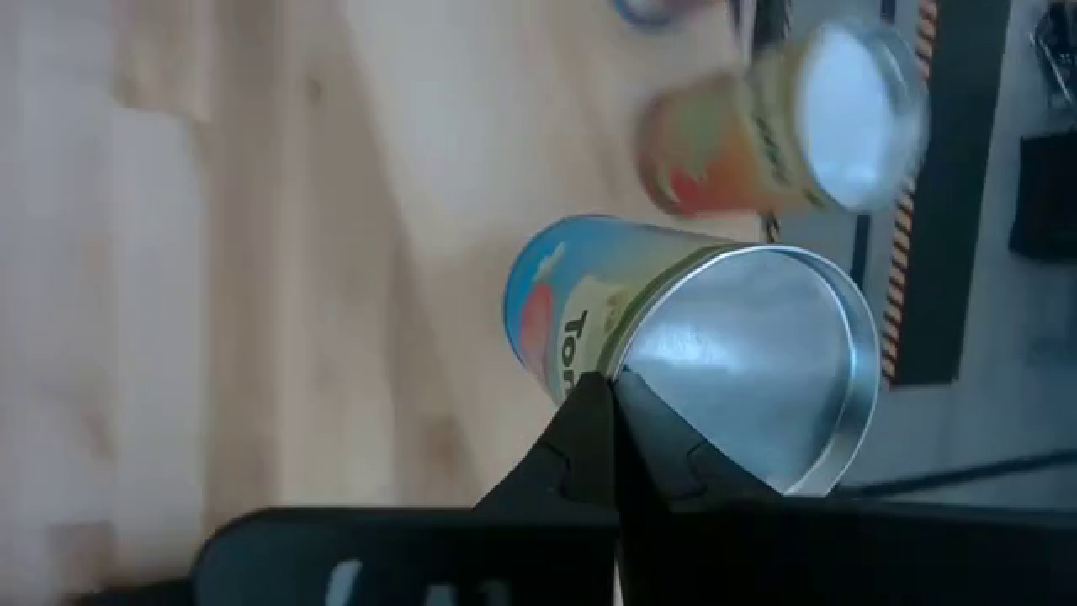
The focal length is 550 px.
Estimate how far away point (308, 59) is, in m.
0.329
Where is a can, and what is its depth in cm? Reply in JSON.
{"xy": [795, 135], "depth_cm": 19.4}
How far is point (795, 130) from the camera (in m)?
0.193
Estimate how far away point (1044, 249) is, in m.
2.134
